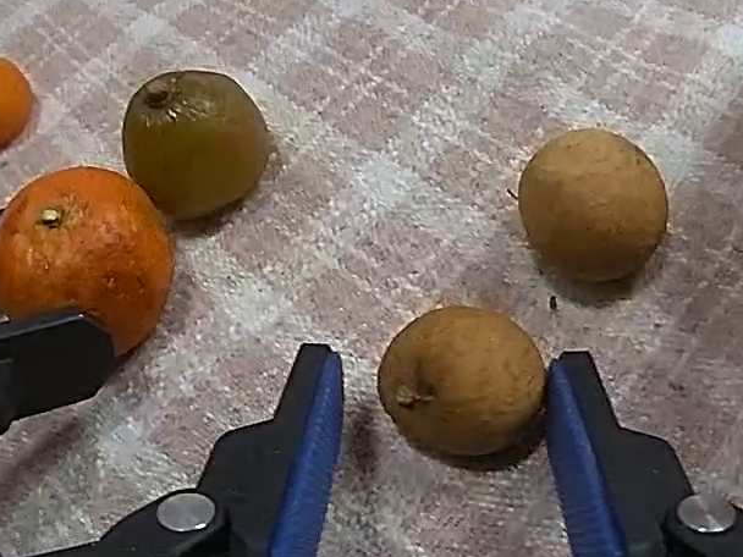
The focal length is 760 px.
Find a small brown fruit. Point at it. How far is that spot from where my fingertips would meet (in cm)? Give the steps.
Where the fingertips would meet: at (442, 388), depth ~ 12.9 cm
Small brown fruit: at (461, 376), depth ~ 11.3 cm
Forward = object depth - fingertip depth = 11.3 - 12.9 = -1.6 cm
Right of the fingertips ~ 0.3 cm
Down from the fingertips ~ -0.7 cm
Distance = sqrt(forward**2 + right**2 + down**2) = sqrt((-1.6)**2 + 0.3**2 + (-0.7)**2) = 1.8 cm
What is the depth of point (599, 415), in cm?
10.0
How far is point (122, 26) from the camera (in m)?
0.214
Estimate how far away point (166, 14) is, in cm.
21.3
